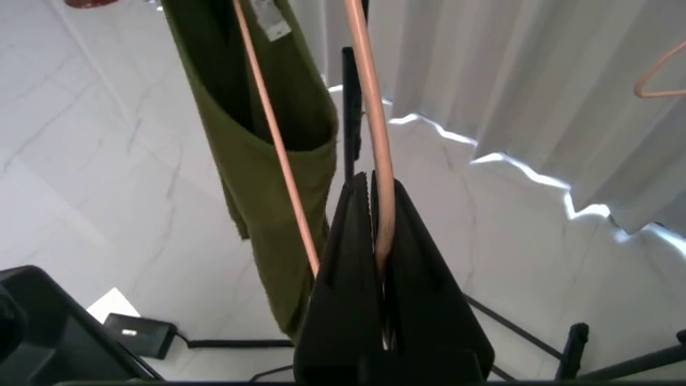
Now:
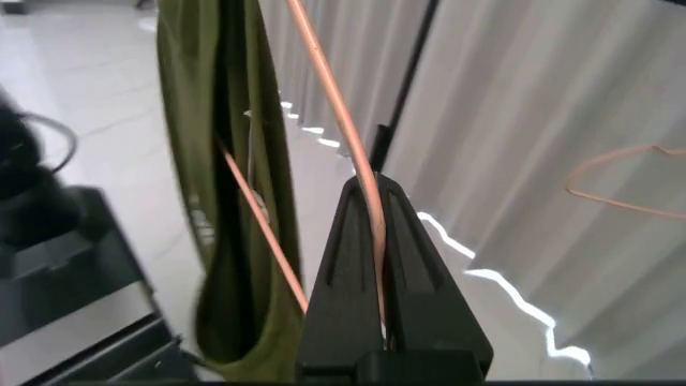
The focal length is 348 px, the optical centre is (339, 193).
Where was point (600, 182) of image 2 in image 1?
[606, 27]
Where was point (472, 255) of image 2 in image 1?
[475, 143]
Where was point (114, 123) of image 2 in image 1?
[46, 124]
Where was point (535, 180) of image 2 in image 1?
[529, 45]
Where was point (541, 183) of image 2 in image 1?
[537, 47]
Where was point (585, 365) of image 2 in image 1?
[606, 216]
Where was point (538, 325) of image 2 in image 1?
[554, 192]
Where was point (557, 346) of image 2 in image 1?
[577, 209]
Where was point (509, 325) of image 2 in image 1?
[527, 203]
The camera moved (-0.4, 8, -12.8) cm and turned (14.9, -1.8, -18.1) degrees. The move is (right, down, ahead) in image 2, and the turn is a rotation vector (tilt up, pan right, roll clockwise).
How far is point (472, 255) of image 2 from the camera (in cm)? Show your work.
Same point in image 1: (475, 143)
Lens distortion: small
With the camera's turn undone = (475, 143) rotated by (-14.9, 1.8, 18.1) degrees = (484, 280)
Parallax in y = 280 - 255 = 25 px
Pixels from centre = 280 - 193 = 87 px
Depth = (focal length * move down - pixels from centre * move ahead) / parallax = (348 * 8 - 87 * (-12.8)) / 25 = (2784 - (-1113.6)) / 25 = 3897.6 / 25 = 155.9 cm
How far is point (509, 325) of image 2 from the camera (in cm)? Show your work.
Same point in image 1: (527, 203)
Lens distortion: small
With the camera's turn undone = (527, 203) rotated by (-14.9, 1.8, 18.1) degrees = (526, 362)
Parallax in y = 362 - 325 = 37 px
Pixels from centre = 362 - 193 = 169 px
Depth = (focal length * move down - pixels from centre * move ahead) / parallax = (348 * 8 - 169 * (-12.8)) / 37 = (2784 - (-2163.2)) / 37 = 4947.2 / 37 = 133.7 cm
